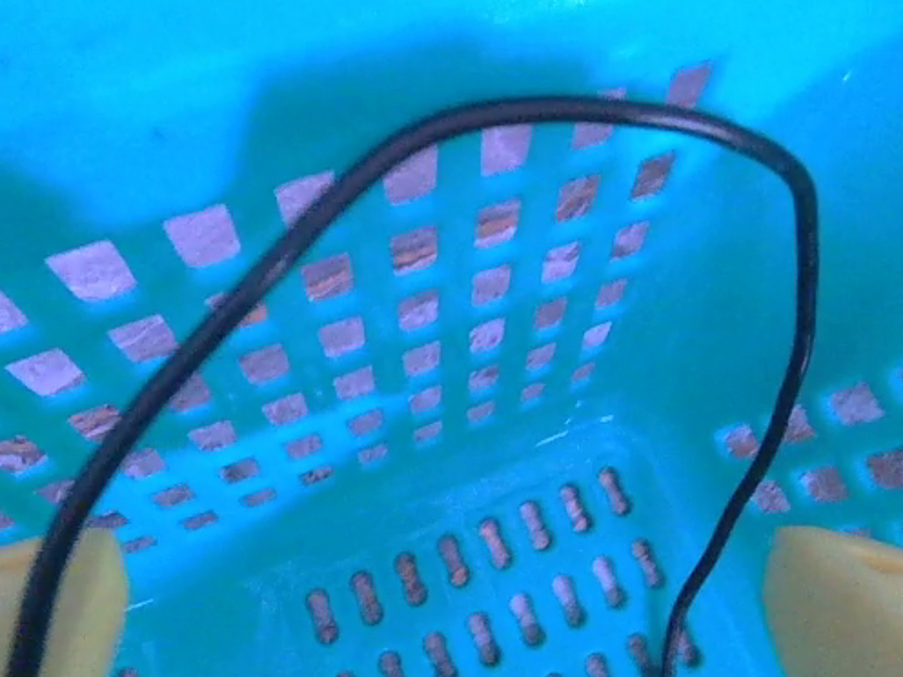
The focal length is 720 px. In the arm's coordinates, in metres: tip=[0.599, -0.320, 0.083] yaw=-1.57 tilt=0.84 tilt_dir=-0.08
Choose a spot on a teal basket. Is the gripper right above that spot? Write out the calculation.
Teal basket: at (425, 506)
Where the gripper would land: (421, 576)
Offset right in the image ≈ 0.000 m
Offset up in the image ≈ 0.013 m
Image right, in the arm's axes = (cos(yaw), sin(yaw)) = (cos(-1.57), sin(-1.57)) = (0.001, -1.000)
Image up, in the arm's axes = (-sin(yaw), cos(yaw)) = (1.000, 0.001)
Move = offset right × image right + offset up × image up = 0.000 × (0.001, -1.000) + 0.013 × (1.000, 0.001) = (0.013, 0.000) m
Goal = tip + move = (0.599, -0.320) + (0.013, 0.000) = (0.612, -0.320) m
Length of the move = √(0.013² + 0.000²) = 0.013 m
Lined up (within 0.02 m)? 0.013 < 0.02, so yes
